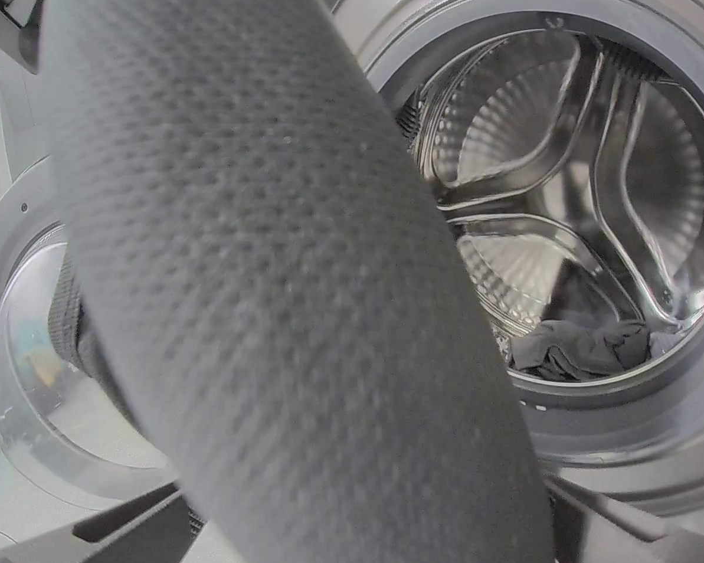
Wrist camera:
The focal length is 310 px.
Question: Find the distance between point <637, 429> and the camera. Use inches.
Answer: Roughly 5.5 inches.

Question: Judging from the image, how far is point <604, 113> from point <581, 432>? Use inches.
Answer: About 14.4 inches.

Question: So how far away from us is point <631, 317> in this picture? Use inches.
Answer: The depth is 13.4 inches.

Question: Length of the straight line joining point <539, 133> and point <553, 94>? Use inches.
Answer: Close to 2.2 inches.

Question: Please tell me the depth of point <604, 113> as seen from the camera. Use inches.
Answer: Depth: 11.2 inches.

